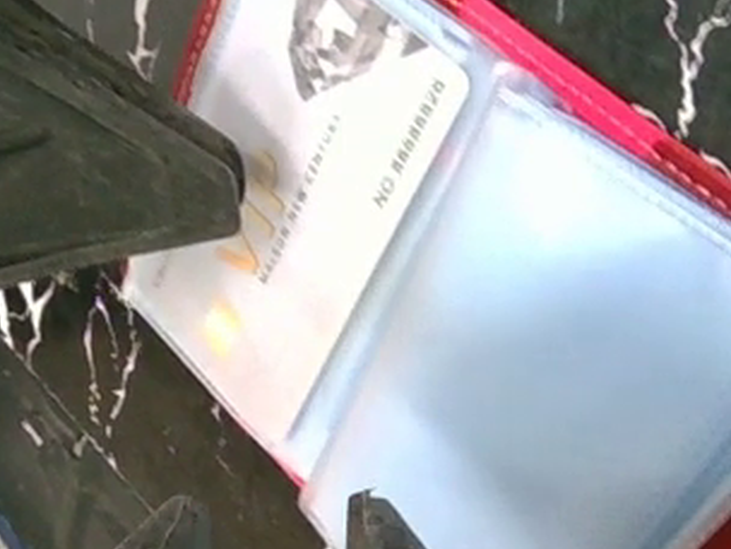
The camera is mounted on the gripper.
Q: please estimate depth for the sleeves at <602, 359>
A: around 15.9 cm
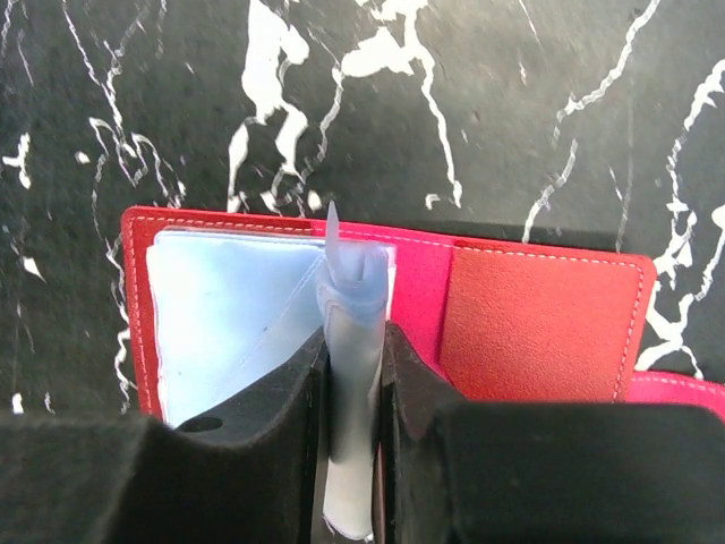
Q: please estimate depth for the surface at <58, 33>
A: around 14.2 cm
